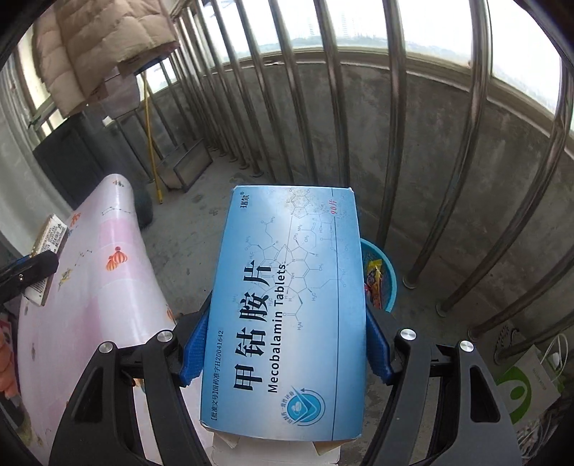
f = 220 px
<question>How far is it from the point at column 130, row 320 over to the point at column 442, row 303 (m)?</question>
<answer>0.737 meters.</answer>
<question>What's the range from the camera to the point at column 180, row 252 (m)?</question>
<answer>0.911 meters.</answer>
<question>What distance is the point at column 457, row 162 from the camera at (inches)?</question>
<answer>11.4 inches.</answer>
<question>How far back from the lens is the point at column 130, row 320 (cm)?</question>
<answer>19.6 centimeters.</answer>
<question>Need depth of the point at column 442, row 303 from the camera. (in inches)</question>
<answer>20.7 inches.</answer>
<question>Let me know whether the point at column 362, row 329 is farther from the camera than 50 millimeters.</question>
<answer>Yes.</answer>
